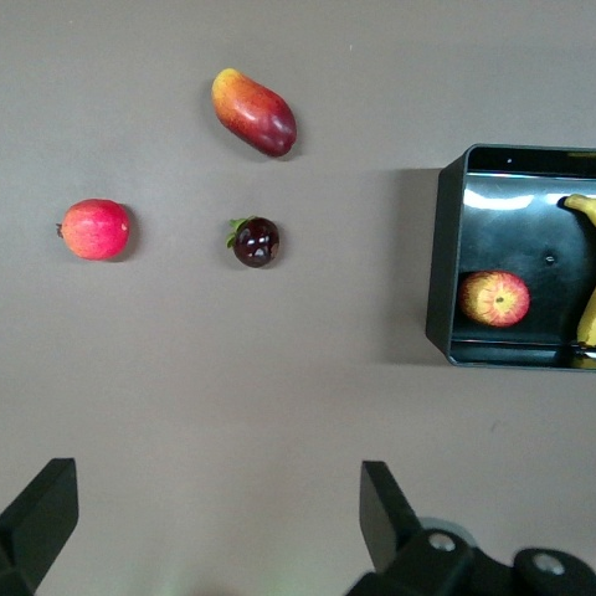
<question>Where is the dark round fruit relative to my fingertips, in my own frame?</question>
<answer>right: 0.8 in, up: 4.0 in, forward: 16.6 in</answer>
